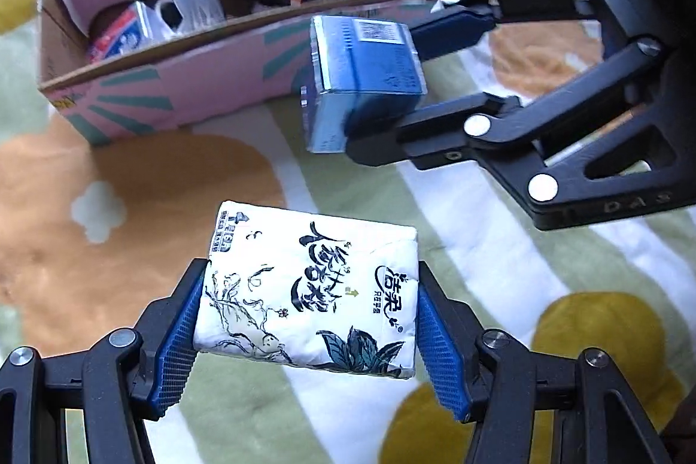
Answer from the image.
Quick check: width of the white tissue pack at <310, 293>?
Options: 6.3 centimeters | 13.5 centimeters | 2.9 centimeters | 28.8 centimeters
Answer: 6.3 centimeters
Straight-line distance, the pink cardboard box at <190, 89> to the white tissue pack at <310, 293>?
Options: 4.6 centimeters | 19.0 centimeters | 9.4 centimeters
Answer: 19.0 centimeters
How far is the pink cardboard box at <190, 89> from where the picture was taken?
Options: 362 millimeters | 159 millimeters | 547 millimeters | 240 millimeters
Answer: 240 millimeters
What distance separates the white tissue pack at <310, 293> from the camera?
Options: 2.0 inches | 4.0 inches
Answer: 4.0 inches
